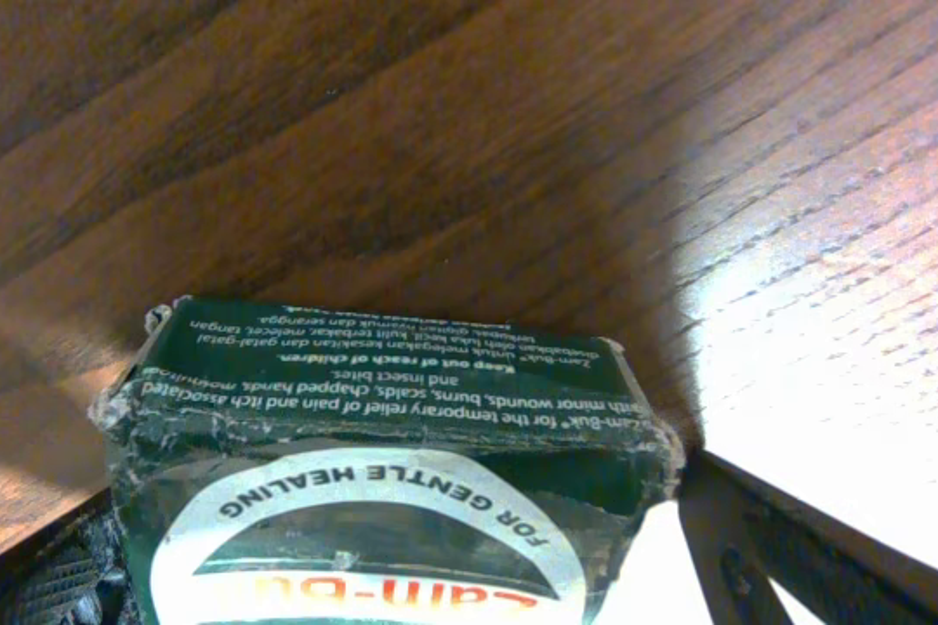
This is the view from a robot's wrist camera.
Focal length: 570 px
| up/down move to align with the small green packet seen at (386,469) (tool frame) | Up: 29 mm |
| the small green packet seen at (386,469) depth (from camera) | 62 mm |
